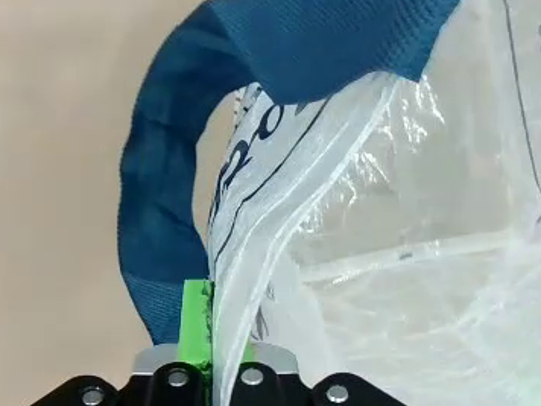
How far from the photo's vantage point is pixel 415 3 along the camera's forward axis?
9.9cm

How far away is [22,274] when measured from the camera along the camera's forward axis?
345 mm

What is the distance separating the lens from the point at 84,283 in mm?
355

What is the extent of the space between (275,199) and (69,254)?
26.7cm

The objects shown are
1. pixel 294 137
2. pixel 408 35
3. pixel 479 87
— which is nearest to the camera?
pixel 408 35

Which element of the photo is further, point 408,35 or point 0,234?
point 0,234

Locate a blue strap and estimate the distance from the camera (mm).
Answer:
(303,41), 113 mm

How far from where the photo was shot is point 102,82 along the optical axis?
1.085 ft

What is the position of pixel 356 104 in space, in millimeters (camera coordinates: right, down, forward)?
(18, -20, 113)

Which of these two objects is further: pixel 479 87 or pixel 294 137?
pixel 479 87

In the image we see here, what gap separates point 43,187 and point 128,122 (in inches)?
2.79

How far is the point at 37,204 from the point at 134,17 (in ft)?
0.449

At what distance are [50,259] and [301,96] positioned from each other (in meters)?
0.282

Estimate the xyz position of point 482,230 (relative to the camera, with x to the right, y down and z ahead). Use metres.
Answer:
(0.137, 0.018, 0.339)

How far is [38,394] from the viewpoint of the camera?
366 mm

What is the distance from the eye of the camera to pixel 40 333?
0.356 meters

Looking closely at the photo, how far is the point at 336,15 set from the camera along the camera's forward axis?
0.107 meters

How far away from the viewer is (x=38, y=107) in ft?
1.066
